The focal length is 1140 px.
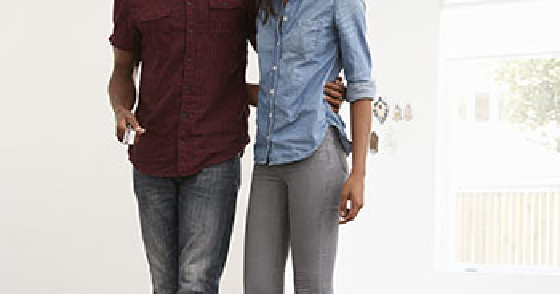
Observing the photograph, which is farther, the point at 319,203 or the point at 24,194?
the point at 24,194

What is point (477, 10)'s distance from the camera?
20.8 feet

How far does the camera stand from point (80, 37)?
5.15 metres

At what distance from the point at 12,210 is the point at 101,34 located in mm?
932

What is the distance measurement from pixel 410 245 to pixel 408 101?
0.79 m

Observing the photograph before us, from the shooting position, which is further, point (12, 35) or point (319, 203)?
point (12, 35)

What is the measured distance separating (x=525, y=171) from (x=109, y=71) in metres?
2.45

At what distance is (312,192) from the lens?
2.68 metres

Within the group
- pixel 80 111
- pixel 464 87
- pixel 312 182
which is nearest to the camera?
pixel 312 182

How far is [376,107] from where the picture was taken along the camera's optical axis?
251 inches

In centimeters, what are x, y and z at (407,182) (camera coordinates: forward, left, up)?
(629, -69, -20)

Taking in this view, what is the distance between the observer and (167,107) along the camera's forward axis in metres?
2.76

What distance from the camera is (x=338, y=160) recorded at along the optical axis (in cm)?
273

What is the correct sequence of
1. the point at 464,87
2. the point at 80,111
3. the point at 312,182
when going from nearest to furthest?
the point at 312,182 < the point at 80,111 < the point at 464,87

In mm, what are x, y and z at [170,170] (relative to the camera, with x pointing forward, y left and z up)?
(2733, 264, -56)

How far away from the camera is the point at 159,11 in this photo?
2.80 m

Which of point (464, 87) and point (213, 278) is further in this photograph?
point (464, 87)

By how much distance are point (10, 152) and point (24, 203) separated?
260 millimetres

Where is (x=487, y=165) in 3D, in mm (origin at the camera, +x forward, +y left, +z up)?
(6334, -1134, -102)

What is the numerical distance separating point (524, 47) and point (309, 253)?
3.82 m

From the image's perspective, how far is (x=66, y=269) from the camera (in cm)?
508

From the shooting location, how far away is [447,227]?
249 inches

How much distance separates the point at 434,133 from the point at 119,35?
3.59m
